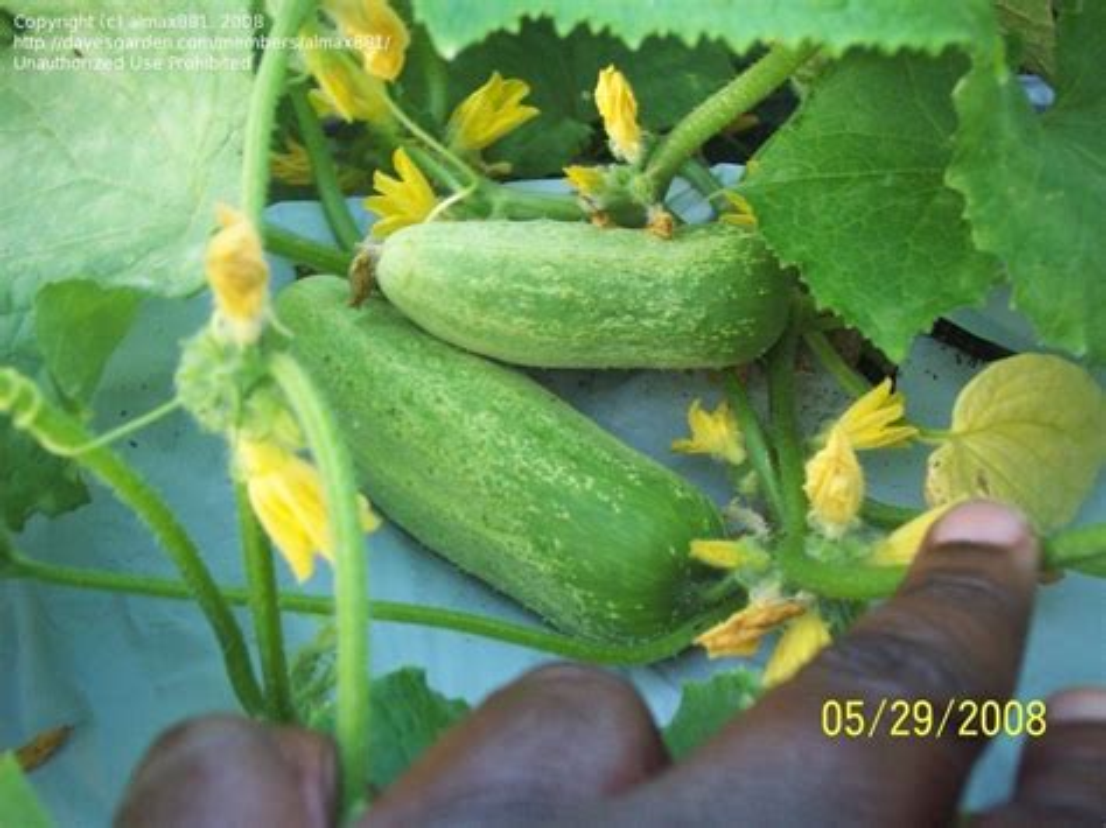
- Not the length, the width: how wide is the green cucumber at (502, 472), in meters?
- 0.042 meters
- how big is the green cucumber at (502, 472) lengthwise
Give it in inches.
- 4.5 inches
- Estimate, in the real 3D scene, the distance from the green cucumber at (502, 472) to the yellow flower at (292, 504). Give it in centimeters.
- 11.3 centimeters
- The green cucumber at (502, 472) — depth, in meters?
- 0.533 meters
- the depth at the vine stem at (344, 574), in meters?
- 0.394 meters
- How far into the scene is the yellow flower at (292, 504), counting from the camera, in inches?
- 16.8 inches
